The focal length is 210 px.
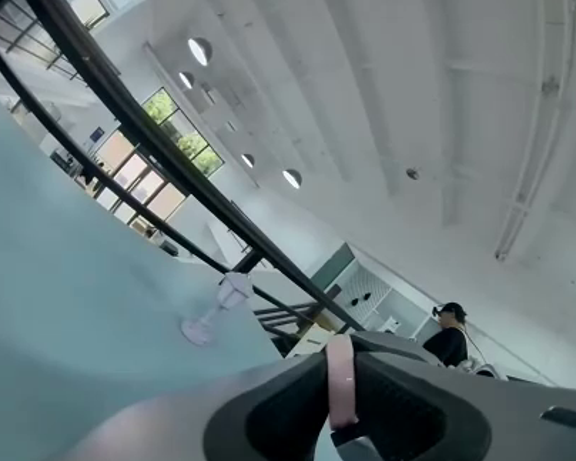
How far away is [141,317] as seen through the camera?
384mm

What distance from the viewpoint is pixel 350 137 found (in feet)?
14.04

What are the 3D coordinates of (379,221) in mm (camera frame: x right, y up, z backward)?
(2136, 227, -4749)

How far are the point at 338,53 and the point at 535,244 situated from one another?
413.6cm

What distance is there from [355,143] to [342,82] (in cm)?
132.1

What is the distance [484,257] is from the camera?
2904mm

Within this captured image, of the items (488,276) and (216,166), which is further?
(216,166)

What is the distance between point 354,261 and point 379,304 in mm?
1386

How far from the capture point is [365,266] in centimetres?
570.0

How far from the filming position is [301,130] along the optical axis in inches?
205.78

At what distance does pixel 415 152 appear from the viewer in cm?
310.6

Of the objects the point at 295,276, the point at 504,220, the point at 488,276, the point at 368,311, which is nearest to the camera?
the point at 295,276

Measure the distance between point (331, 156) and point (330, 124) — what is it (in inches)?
30.46

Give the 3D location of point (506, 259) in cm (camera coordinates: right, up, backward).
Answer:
(348.3, -40.1, -235.7)

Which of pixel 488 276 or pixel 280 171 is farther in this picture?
pixel 280 171

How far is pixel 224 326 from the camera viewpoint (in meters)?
0.64

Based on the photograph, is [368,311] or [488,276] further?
[368,311]

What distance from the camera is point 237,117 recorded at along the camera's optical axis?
615.0 cm

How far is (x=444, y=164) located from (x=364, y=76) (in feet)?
6.06

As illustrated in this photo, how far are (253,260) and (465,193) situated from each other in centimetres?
342.9

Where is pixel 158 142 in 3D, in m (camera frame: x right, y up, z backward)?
(-0.427, 0.288, -0.666)

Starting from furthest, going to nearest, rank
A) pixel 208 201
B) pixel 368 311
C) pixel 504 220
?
pixel 368 311 > pixel 504 220 > pixel 208 201

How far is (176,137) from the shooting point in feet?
21.67
